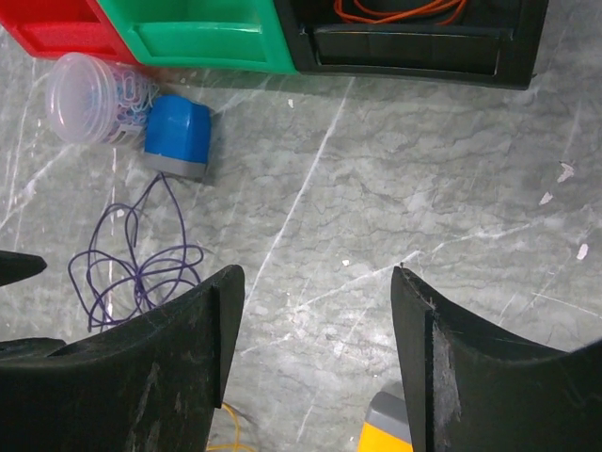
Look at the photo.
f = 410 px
1. Estimate the camera's range to the black bin at [515, 38].
15.9 cm
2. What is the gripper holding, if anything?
Nothing
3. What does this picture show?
A robot gripper's black fingers are over a grey marble-patterned surface with bins along the top edge, a clear container of paper clips, a blue and grey object, a tangled purple cord and a partly visible yellow and grey object.
4. How far would I have to move to get from point [296, 153] to point [558, 258] in a straight line?
16.3 cm
5. Please determine how far apart the black bin at [515, 38] and point [177, 207] are.
24.9 cm
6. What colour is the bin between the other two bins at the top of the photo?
Green
7. What's the depth to point [219, 283]?
12.4 cm
